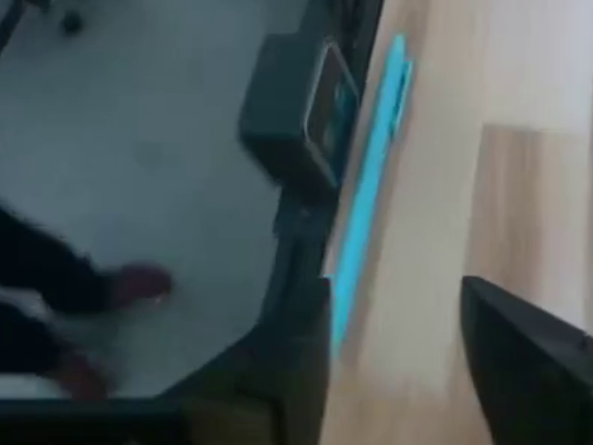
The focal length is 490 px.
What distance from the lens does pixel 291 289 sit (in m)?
0.196

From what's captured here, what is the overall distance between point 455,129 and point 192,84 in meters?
1.100

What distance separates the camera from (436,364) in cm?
17.3

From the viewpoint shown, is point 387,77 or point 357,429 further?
point 387,77

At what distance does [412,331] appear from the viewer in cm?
17.9

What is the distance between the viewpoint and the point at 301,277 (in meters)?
0.198

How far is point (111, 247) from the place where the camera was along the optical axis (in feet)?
3.650

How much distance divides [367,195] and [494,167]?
5.3 cm

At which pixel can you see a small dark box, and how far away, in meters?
(304,111), 0.159 meters

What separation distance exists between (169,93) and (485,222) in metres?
1.149

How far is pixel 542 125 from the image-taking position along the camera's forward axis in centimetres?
19.1

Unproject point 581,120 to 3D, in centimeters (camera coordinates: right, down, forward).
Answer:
(11.7, -4.2, 18.7)

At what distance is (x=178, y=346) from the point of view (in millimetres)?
993

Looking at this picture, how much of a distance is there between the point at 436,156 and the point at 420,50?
0.057 meters

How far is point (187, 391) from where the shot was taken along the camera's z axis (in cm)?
6.1

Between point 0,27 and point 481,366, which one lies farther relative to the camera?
point 0,27

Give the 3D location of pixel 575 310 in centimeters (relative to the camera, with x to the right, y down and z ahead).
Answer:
(10.0, 3.2, 16.4)

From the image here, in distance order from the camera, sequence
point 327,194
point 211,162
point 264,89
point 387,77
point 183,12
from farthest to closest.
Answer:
point 183,12 > point 211,162 > point 387,77 > point 327,194 > point 264,89
